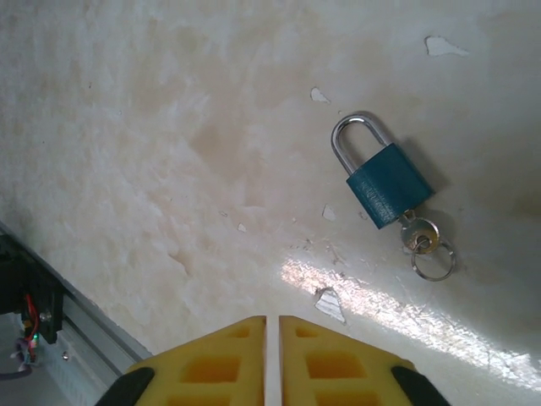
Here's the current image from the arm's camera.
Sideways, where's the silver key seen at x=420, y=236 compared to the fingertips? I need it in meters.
right 0.057 meters

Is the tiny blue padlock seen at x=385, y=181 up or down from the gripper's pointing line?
up

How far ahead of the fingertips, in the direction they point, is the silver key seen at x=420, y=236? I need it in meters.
0.040 meters

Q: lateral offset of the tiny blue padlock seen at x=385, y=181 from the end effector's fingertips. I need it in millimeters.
right 43 millimeters

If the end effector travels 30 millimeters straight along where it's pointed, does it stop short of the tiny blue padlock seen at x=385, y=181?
yes

